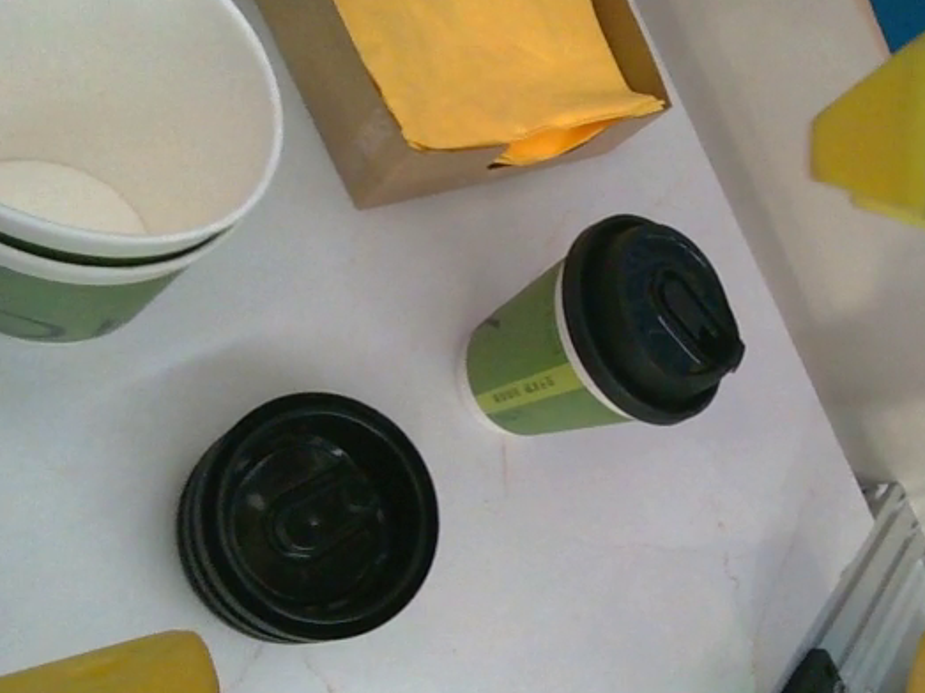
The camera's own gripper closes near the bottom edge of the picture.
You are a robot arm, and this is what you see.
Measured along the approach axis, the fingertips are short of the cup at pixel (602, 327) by 18.1 cm.
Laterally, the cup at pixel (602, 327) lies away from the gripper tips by 1.7 cm right.
